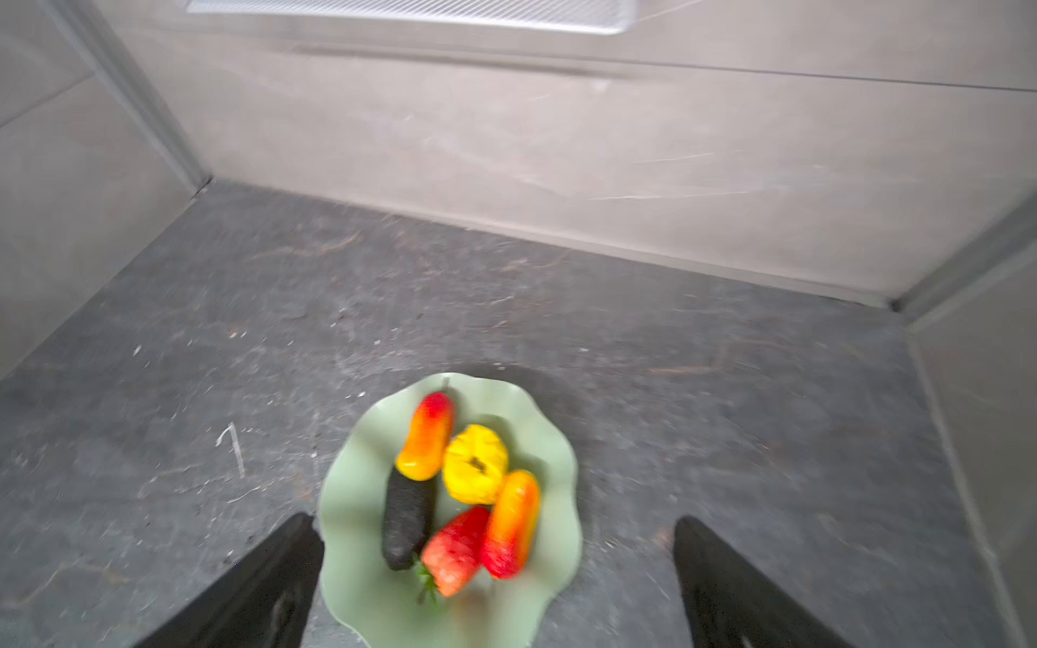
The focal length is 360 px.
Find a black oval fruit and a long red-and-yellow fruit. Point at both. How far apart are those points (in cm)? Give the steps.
Black oval fruit: at (408, 495), depth ≈ 33.5 cm
Long red-and-yellow fruit: at (516, 509), depth ≈ 31.2 cm
Gap in the image plane ≈ 9.9 cm
Depth gap = 33.5 - 31.2 = 2.3 cm
Straight-line distance = √(gap in the image plane² + depth gap²) = √(9.9² + 2.3²) = 10.2 cm
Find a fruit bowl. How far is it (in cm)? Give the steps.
Position in the image: (491, 617)
Opposite edges: (317, 510), (576, 510)
Size in the image = 576 - 317 = 259 px
Physical size ≈ 22.6 cm
Depth = focal length × physical size / size in the image = 360 × 22.6 / 259 = 31.4 cm
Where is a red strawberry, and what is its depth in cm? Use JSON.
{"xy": [451, 565], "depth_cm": 30.5}
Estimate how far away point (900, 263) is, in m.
0.44
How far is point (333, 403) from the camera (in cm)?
43.5
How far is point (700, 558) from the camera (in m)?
0.08
